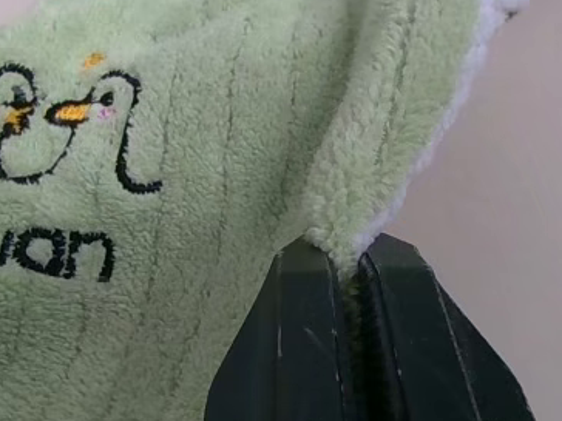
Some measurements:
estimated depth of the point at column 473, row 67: 0.108 m.
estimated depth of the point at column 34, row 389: 0.109 m.
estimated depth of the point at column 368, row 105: 0.102 m.
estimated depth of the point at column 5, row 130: 0.134 m.
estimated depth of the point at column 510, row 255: 0.119 m.
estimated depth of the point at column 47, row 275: 0.116 m.
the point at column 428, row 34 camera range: 0.107 m.
